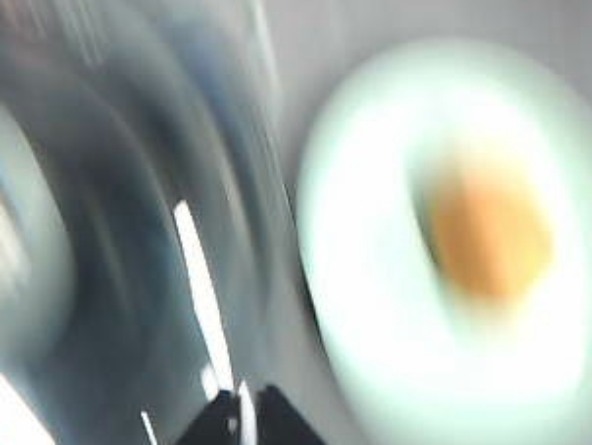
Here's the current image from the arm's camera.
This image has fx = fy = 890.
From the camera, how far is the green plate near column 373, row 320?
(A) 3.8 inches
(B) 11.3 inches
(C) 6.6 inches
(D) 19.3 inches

(D) 19.3 inches

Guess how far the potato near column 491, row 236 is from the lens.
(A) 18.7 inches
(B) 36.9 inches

(A) 18.7 inches

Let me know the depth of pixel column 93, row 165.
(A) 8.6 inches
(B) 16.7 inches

(B) 16.7 inches

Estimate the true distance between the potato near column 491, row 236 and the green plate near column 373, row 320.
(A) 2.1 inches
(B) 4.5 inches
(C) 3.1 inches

(C) 3.1 inches

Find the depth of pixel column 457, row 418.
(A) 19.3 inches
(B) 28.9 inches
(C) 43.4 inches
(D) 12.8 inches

(A) 19.3 inches

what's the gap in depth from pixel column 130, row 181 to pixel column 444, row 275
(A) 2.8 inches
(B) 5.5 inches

(A) 2.8 inches

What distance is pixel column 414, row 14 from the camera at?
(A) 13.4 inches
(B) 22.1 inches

(B) 22.1 inches

